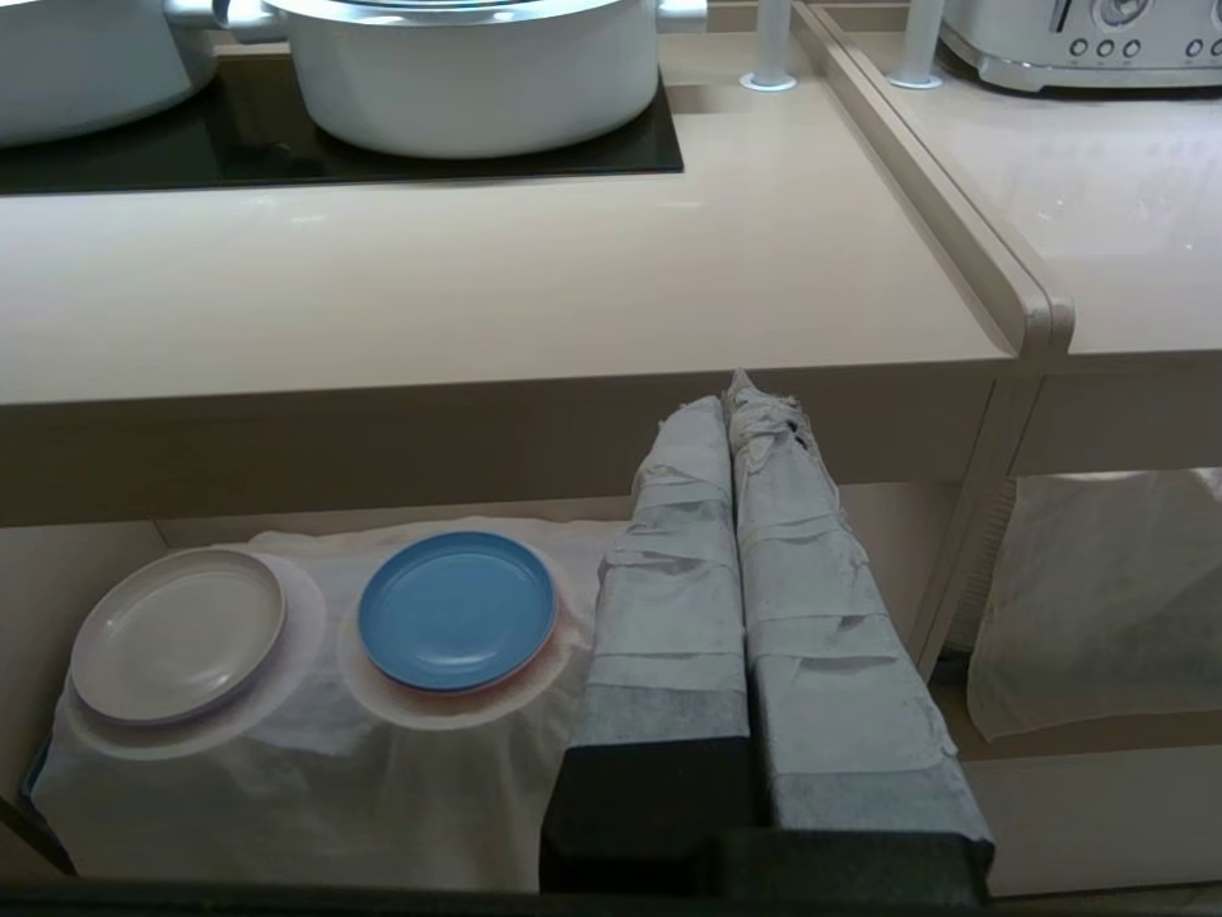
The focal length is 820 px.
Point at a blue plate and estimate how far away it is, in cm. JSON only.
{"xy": [456, 613], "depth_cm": 84.5}
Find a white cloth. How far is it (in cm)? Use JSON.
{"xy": [1208, 587], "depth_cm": 80.6}
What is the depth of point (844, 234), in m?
0.582
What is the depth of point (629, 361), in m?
0.467
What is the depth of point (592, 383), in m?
0.457
